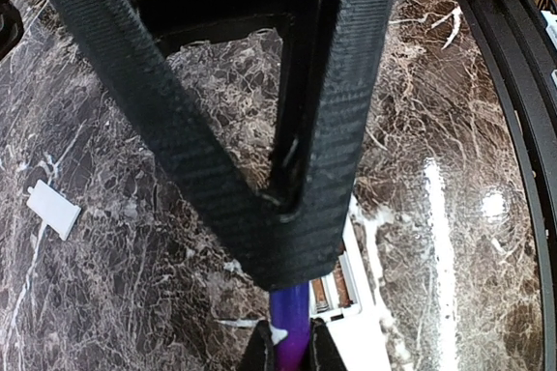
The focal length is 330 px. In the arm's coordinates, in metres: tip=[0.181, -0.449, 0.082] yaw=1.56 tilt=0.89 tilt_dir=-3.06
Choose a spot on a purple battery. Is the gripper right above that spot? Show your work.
Purple battery: pixel (288, 302)
Where the gripper would land: (291, 332)
Offset right in the image ≈ 0.002 m
Offset up in the image ≈ 0.009 m
Image right, in the arm's axes = (cos(yaw), sin(yaw)) = (cos(1.56), sin(1.56)) = (0.011, 1.000)
Image up, in the arm's axes = (-sin(yaw), cos(yaw)) = (-1.000, 0.011)
Move = offset right × image right + offset up × image up = 0.002 × (0.011, 1.000) + 0.009 × (-1.000, 0.011) = (-0.009, 0.002) m
New position = tip + move = (0.181, -0.449) + (-0.009, 0.002) = (0.172, -0.447) m
Length of the move = √((-0.009)² + 0.002²) = 0.009 m
Lined up (within 0.02 m)? 0.009 < 0.02, so yes
